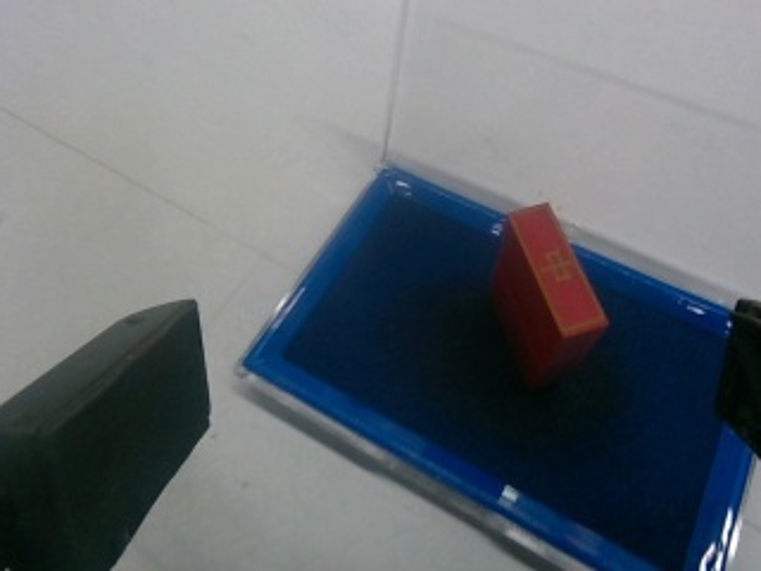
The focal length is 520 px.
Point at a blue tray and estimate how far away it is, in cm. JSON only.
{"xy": [605, 457], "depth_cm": 13.5}
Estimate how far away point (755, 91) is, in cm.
21.2
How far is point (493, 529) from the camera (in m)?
0.14
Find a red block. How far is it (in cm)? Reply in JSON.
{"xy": [548, 305], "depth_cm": 10.9}
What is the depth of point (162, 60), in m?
0.23
